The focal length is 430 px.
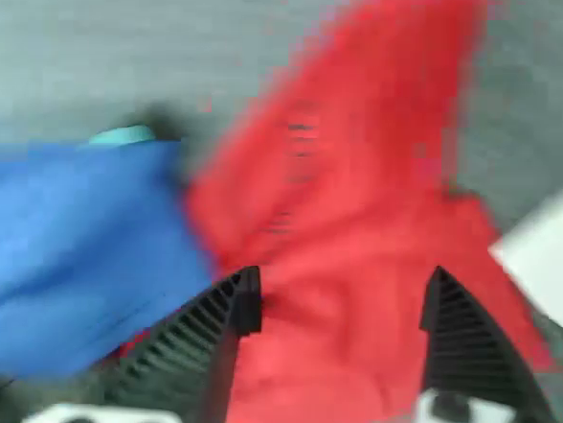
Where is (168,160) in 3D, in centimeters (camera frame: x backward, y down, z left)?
(-23.5, -2.8, 6.2)

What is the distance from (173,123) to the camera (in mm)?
261

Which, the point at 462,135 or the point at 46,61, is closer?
the point at 462,135

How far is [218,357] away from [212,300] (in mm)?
20

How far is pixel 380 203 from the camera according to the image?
0.245 metres

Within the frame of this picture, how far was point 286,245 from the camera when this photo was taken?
0.255 meters

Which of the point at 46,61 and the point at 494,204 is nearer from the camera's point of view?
the point at 494,204

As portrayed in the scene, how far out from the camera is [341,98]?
24.5 centimetres

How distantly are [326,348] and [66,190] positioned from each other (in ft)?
0.543

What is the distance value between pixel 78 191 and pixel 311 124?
0.128 metres

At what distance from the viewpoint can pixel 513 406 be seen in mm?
78

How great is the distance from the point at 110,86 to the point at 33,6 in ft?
0.241

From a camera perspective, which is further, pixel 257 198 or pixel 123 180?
pixel 257 198

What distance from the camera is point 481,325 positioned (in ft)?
0.327

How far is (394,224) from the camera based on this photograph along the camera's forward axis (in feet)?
0.803

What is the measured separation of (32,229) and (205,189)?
92 mm

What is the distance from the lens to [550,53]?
0.752 ft

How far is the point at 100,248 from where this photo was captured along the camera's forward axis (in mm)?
219

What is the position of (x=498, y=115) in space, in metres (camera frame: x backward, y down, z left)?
(-0.234, -0.052, -0.118)

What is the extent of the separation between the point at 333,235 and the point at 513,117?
0.117 meters

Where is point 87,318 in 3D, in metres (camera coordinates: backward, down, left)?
(-0.221, 0.054, 0.098)
